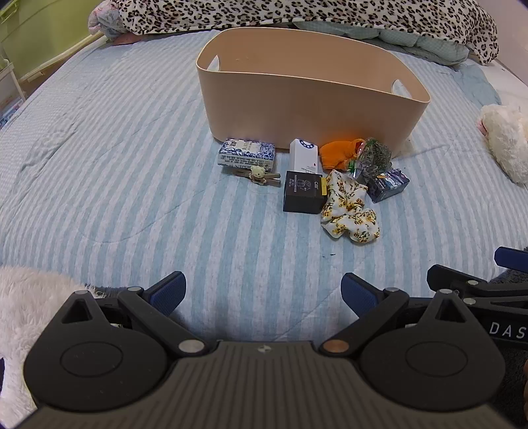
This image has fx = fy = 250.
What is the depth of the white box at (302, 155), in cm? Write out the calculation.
Real span ≈ 3.6 cm
Endpoints: (289, 155), (318, 156)
Span in the image = √((318 - 289)² + (156 - 155)²) = 29 px
Distance = focal length × real span / span in the image = 250 × 3.6 / 29 = 31.0 cm
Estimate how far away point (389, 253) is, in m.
0.24
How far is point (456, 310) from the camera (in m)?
0.07
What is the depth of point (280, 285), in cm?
22.3
